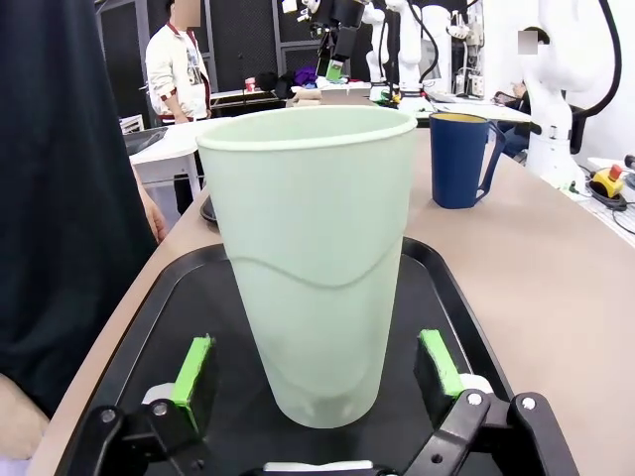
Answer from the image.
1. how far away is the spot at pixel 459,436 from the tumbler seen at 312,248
Around 0.073 metres
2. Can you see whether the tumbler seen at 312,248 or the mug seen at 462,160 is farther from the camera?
The mug
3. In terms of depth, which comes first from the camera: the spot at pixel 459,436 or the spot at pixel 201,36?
The spot at pixel 459,436
